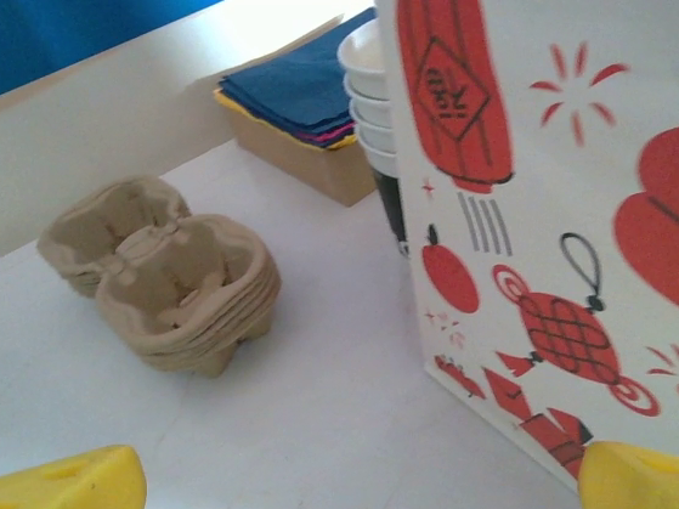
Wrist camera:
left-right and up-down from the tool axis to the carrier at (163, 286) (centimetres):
13.7 to the left, then 7.1 down
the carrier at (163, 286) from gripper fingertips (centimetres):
28.3
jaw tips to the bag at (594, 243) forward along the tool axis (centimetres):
5.6
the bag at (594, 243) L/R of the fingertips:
right
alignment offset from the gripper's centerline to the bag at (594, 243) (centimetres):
6.5 to the right, then 2.7 up
